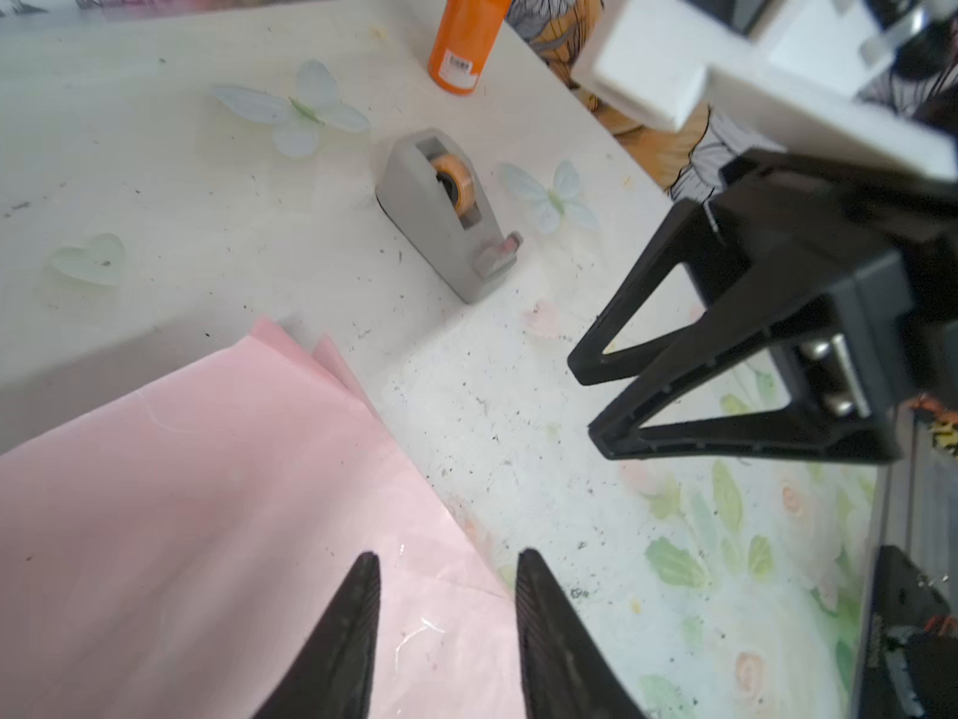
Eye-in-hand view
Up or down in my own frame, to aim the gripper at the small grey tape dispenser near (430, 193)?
Up.
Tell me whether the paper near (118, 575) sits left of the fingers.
Yes.
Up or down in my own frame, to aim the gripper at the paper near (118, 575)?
Down.
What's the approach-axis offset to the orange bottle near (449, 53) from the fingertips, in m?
0.399 meters.
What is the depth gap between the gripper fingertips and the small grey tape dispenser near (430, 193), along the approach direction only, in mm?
236 millimeters.
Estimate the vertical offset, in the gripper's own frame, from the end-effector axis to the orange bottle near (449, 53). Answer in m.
0.148 meters up.
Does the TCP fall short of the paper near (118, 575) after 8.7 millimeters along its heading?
Yes.
